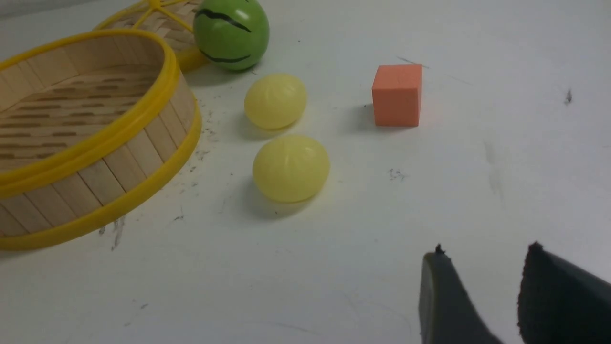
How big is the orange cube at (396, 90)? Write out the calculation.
Physical size ~ 4.7 cm
Endpoints: (395, 126), (397, 65)
Size in the image = sqrt((397 - 395)**2 + (126 - 65)**2) = 61 px
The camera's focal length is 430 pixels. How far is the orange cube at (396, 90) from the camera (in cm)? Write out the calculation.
Distance = focal length * physical size / size in the image = 430 * 4.7 / 61 = 33.1 cm
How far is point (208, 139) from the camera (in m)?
0.380
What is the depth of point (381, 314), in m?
0.233
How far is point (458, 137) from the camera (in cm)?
31.8
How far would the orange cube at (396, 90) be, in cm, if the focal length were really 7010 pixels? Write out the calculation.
Distance = focal length * physical size / size in the image = 7010 * 4.7 / 61 = 540.1 cm
